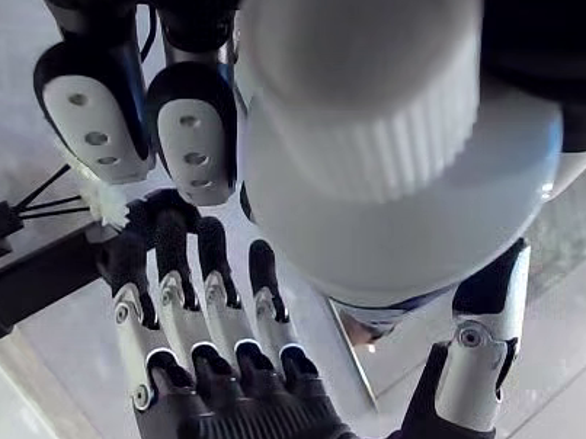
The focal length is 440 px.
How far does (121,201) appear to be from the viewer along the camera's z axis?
1.040 ft

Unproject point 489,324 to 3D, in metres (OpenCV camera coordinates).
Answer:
(0.042, 0.023, 0.095)

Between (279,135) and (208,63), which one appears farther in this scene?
(208,63)

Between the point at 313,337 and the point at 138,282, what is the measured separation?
1.247 ft

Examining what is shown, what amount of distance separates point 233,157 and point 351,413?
0.520 m

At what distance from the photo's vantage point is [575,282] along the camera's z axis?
74.4cm

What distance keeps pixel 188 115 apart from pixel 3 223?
0.269 metres

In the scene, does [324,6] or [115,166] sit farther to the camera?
[115,166]

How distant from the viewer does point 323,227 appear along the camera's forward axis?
7.0 centimetres

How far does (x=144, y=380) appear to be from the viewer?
0.427 feet

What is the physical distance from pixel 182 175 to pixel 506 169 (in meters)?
0.075

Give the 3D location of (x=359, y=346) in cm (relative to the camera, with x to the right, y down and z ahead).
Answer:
(8.3, 15.6, 54.0)

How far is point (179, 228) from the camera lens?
0.189 metres

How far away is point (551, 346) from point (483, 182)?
0.820m

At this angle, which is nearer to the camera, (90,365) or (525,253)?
(525,253)

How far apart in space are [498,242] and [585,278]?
2.773 ft

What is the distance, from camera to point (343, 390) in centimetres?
54.0

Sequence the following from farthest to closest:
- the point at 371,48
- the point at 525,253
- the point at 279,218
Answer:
the point at 525,253 → the point at 279,218 → the point at 371,48

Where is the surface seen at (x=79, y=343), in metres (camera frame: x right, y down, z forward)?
(-0.189, 0.110, 0.392)

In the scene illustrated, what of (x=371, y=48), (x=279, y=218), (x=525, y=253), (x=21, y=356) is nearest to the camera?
(x=371, y=48)

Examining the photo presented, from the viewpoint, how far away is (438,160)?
5.8cm

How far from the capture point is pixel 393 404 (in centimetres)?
57.0

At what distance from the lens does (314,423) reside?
4.94 inches
